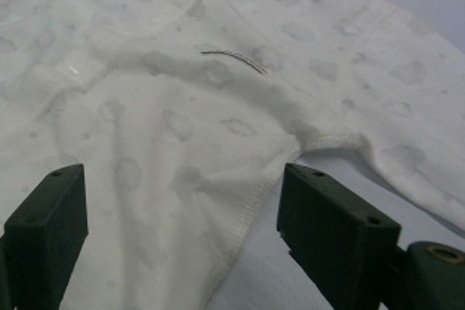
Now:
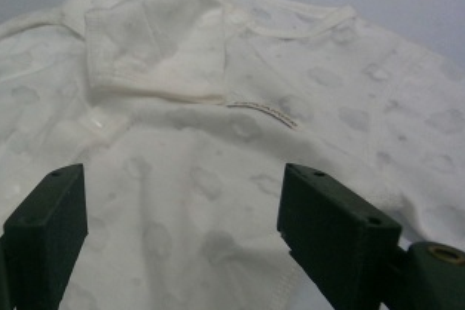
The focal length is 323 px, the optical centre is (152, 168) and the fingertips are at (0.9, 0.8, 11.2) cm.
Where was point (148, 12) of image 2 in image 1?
out of view
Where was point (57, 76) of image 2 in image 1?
[34, 27]
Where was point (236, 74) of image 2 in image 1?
[211, 27]
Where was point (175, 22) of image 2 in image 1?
out of view
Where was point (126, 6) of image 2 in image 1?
out of view
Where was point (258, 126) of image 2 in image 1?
[230, 73]
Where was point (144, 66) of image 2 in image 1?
[122, 17]
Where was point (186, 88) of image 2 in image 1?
[163, 39]
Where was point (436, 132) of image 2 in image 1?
[398, 82]
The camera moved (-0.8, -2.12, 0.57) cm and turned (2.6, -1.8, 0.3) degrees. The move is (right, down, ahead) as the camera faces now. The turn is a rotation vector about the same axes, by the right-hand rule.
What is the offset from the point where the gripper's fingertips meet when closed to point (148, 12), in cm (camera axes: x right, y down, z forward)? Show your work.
Match in image 1: out of view, so can't triangulate
Estimated depth ≈ 19.5 cm
Right of the camera = (x − centre x) × depth / focal length = (148 − 152) × 19.5 / 323 = -0.2 cm
Down from the camera = (y − centre y) × depth / focal length = (12 − 168) × 19.5 / 323 = -9.4 cm
From the fingertips = (right, down, depth) − fingertips = (-0.2, -9.4, 19.5) − (0.9, 0.8, 11.2) = (-1.1, -10.2, 8.3) cm
Would the fingertips close on that exact spot? no
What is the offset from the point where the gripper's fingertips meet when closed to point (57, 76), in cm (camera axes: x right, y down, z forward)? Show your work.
Match in image 1: (34, 27)
Lens distortion: small
Corrected for the turn = (34, 27) rotated by (-2.6, 1.8, -0.3) degrees = (47, 46)
Parallax in y = 46 − 76 = -30 px
Pixels from centre = 46 − 168 = -122 px
Depth = (focal length × move down − pixels from centre × move ahead) / parallax = (323 × (-2.12) − (-122) × 0.57) / (-30) = (-684.76 − (-69.54)) / (-30) = -615.22 / (-30) = 20.5 cm
Right of the camera = (x − centre x) × depth / focal length = (57 − 152) × 20.5 / 323 = -6.0 cm
Down from the camera = (y − centre y) × depth / focal length = (76 − 168) × 20.5 / 323 = -5.8 cm
From the fingertips = (right, down, depth) − fingertips = (-6.0, -5.8, 20.5) − (0.9, 0.8, 11.2) = (-6.9, -6.6, 9.3) cm
Would the fingertips close on that exact spot? no
